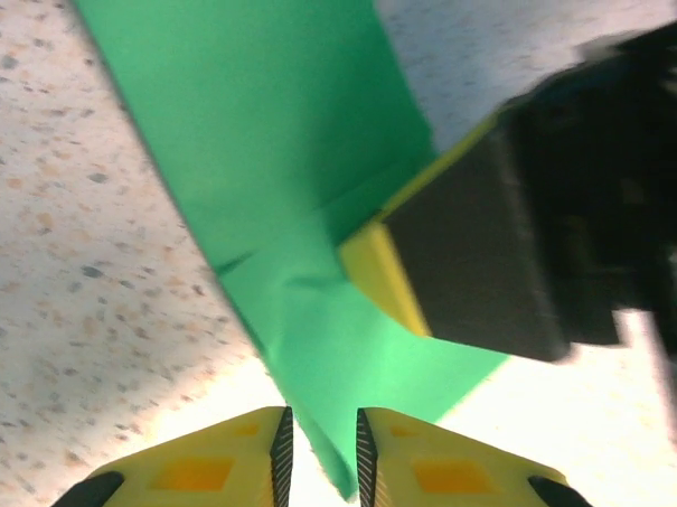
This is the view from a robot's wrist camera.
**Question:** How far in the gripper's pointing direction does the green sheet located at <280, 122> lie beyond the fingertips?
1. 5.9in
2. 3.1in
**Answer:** 2.

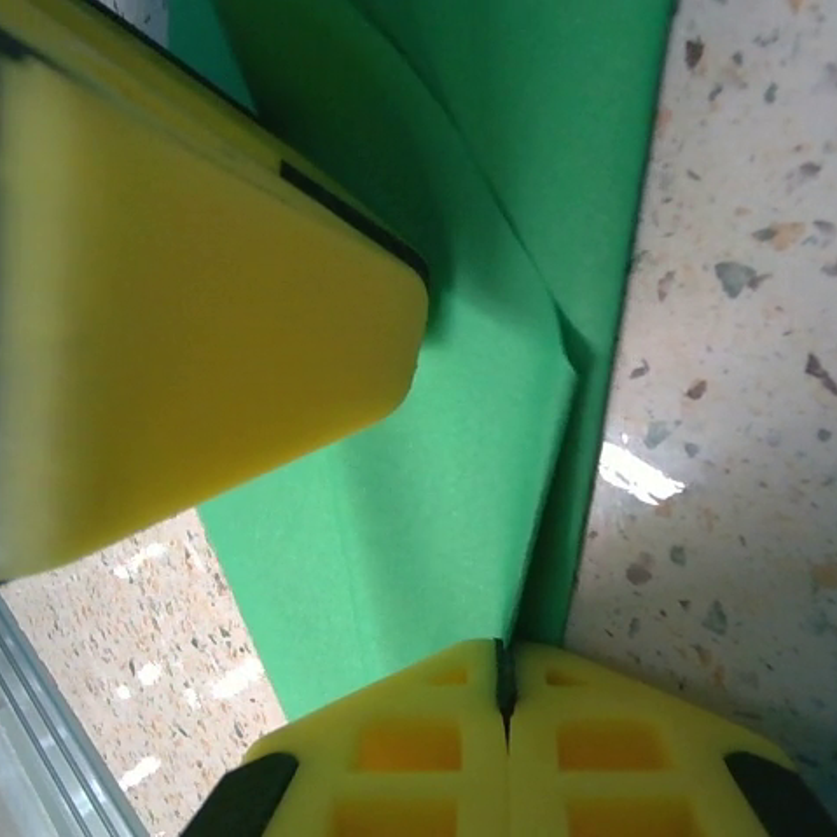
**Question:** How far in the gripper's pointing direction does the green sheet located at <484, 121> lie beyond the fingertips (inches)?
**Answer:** 0.6in

